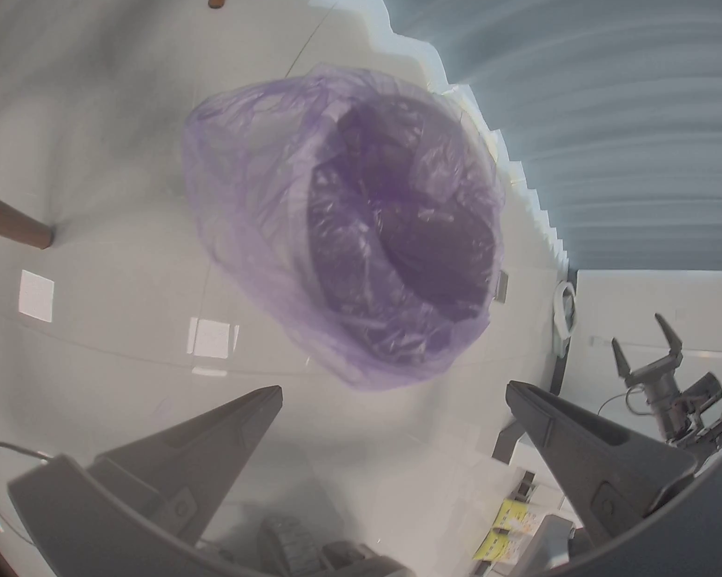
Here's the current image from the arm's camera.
front-most of pixel (x=457, y=189), pixel (x=557, y=105)	pixel (x=457, y=189)
pixel (x=544, y=327) or pixel (x=419, y=156) nearer camera	pixel (x=419, y=156)
nearer of pixel (x=322, y=175) and pixel (x=573, y=109)	pixel (x=322, y=175)
camera range to pixel (x=452, y=119) (cm)	16.5
pixel (x=322, y=175) to pixel (x=557, y=105) straight line (cm)	77.7
